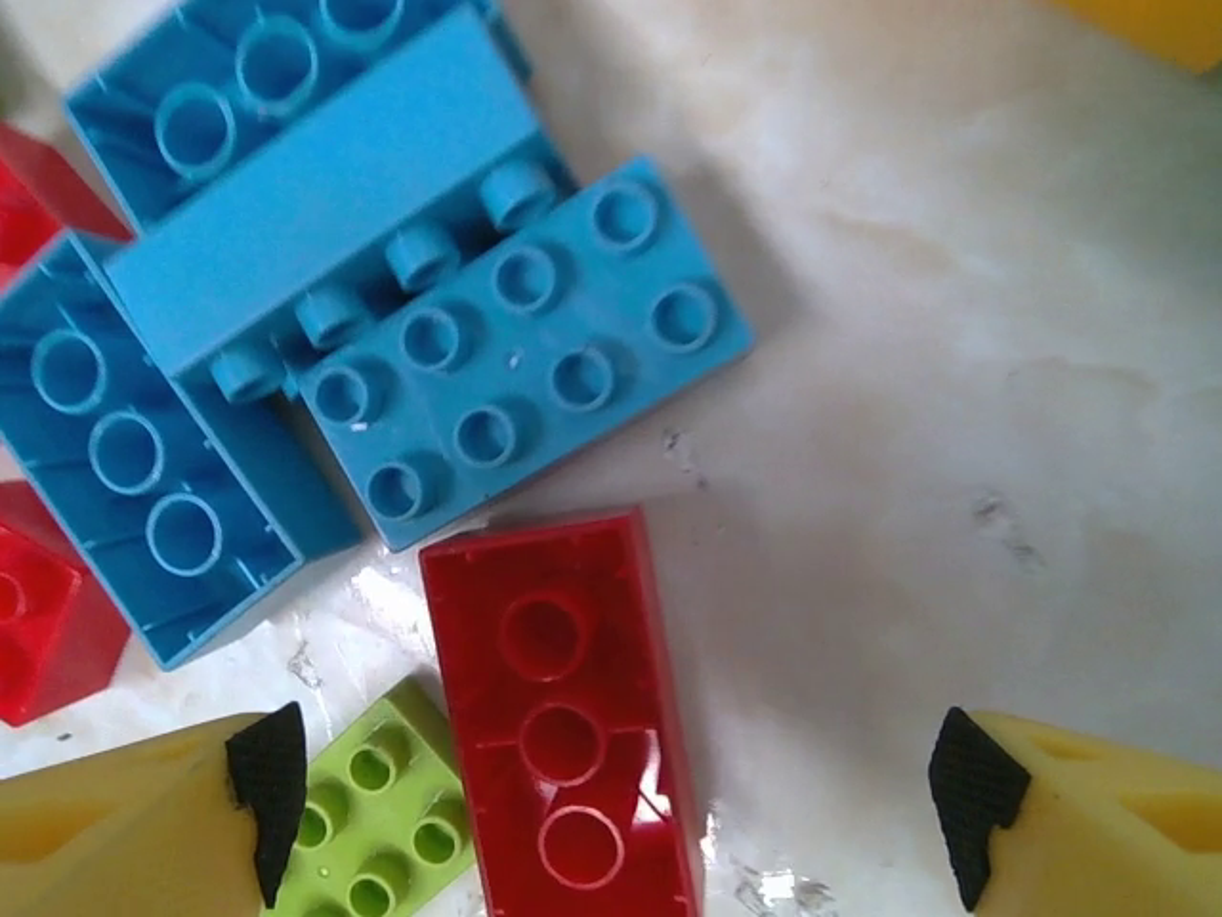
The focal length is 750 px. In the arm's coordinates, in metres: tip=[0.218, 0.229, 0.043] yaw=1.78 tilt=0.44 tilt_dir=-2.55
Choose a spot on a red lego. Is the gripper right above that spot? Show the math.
Red lego: pixel (564, 717)
Going straight down, the gripper lands at: (636, 698)
Offset right in the picture ≈ -0.011 m
Offset up in the picture ≈ -0.004 m
Picture right, in the arm's axes = (cos(yaw), sin(yaw)) = (cos(1.78), sin(1.78)) = (-0.208, 0.978)
Picture up, in the arm's axes = (-sin(yaw), cos(yaw)) = (-0.978, -0.208)
Move = offset right × picture right + offset up × picture up = -0.011 × (-0.208, 0.978) + (-0.004) × (-0.978, -0.208) = (0.006, -0.010) m
Target = tip + move = (0.218, 0.229) + (0.006, -0.010) = (0.224, 0.219) m
Length of the move = √(0.006² + (-0.010)²) = 0.012 m
Lined up (within 0.02 m)? 0.012 < 0.02, so yes
